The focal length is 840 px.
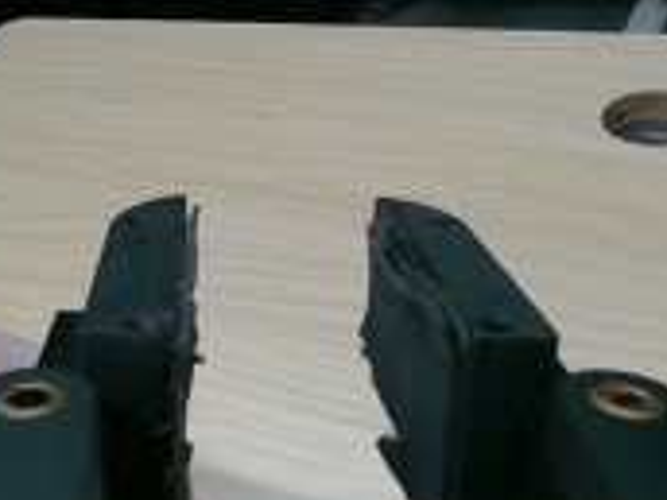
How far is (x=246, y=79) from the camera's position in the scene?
21.73 inches

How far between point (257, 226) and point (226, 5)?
1321 mm

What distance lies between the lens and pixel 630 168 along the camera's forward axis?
42.1 cm

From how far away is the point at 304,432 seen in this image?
33.3 centimetres

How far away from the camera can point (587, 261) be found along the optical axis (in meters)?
0.380

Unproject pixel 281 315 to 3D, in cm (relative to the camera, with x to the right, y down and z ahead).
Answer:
(-2.5, 3.0, 38.2)

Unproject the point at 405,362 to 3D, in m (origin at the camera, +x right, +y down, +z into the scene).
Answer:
(0.007, 0.012, 0.091)

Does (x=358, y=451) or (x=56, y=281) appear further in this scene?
(x=56, y=281)

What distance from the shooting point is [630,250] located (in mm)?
382

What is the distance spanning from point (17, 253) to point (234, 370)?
166mm

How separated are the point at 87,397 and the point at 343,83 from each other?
473 mm

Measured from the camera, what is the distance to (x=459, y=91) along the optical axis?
1.629 ft

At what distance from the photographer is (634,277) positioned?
0.368 metres

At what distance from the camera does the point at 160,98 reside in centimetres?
55.5

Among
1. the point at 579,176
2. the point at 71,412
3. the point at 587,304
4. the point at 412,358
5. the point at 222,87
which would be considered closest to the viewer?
the point at 71,412

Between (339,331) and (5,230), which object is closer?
(339,331)

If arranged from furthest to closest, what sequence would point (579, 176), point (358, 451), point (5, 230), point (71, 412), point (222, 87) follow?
point (222, 87)
point (5, 230)
point (579, 176)
point (358, 451)
point (71, 412)

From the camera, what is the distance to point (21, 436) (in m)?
0.064

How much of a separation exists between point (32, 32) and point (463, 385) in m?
0.687

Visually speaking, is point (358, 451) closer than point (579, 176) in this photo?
Yes

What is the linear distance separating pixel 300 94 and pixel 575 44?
0.163 meters

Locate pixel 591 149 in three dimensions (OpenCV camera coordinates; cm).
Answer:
(12.5, -5.0, 43.8)
